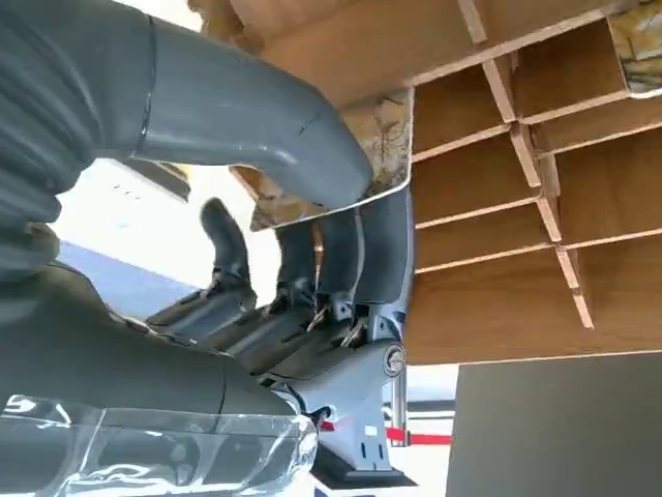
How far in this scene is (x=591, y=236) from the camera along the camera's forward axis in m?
0.148

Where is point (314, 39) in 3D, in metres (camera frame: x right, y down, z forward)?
(-0.006, -0.081, 0.176)

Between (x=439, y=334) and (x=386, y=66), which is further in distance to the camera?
(x=439, y=334)

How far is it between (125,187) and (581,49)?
274mm

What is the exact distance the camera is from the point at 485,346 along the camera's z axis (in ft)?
0.676

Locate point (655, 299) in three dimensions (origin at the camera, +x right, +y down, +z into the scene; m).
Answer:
(0.132, 0.021, 0.170)

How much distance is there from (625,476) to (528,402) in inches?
2.66

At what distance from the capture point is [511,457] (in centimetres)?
28.2

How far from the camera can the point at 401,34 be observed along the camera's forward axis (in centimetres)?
14.3

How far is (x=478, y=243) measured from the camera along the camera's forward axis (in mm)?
174

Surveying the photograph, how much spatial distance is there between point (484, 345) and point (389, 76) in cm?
13.3

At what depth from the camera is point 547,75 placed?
0.430ft

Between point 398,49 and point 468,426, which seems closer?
point 398,49

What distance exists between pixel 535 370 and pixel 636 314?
0.143m

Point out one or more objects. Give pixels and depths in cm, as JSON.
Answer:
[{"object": "patterned card", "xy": [382, 129], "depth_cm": 13.1}]

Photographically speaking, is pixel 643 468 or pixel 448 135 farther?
pixel 643 468

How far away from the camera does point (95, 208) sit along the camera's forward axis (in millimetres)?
332

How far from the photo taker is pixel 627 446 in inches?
10.16
